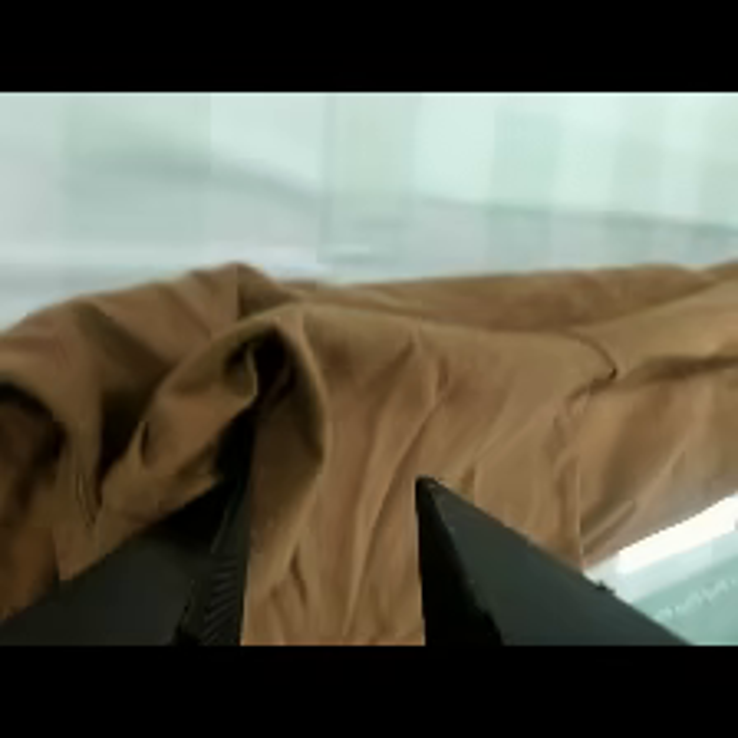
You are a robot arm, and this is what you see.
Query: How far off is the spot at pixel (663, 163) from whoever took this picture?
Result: Maybe 14.4 inches.
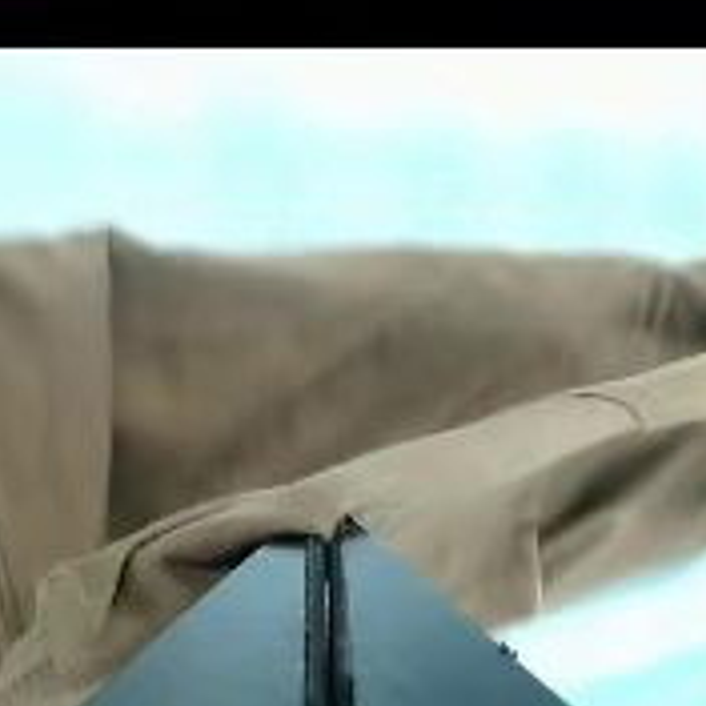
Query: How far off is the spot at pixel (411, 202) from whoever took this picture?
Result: Maybe 13.9 inches.
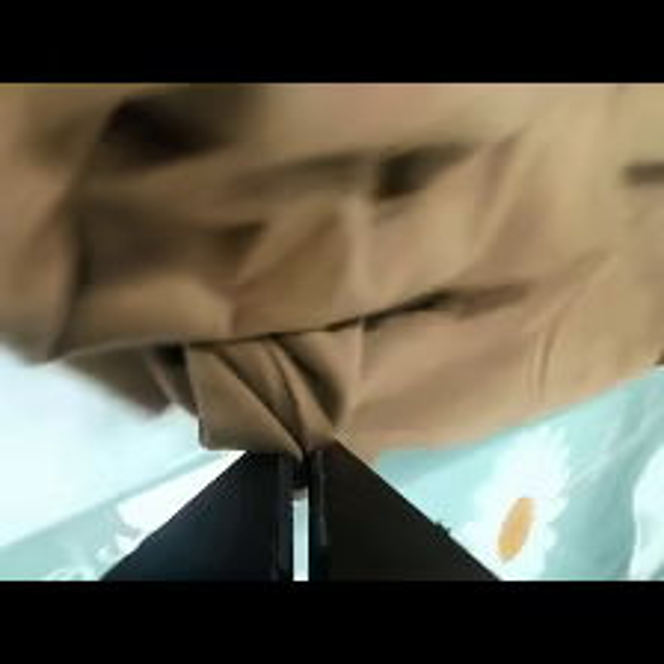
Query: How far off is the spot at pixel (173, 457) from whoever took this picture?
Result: Maybe 8.5 inches.
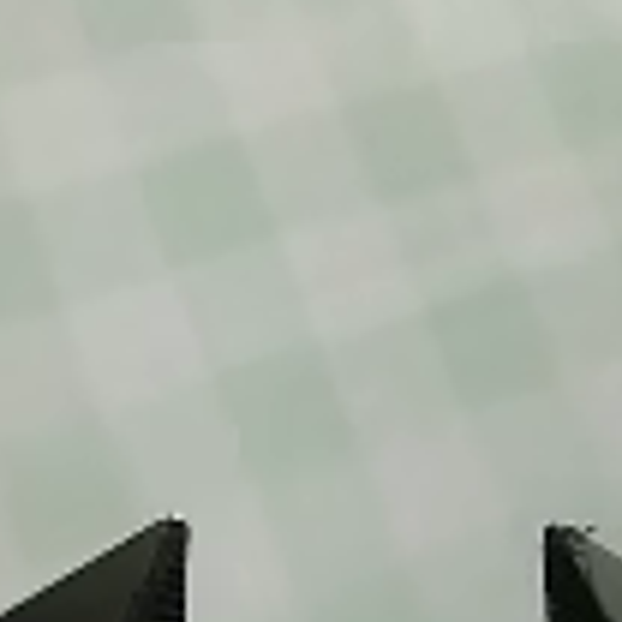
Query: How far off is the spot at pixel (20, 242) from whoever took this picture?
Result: Maybe 19.1 inches.
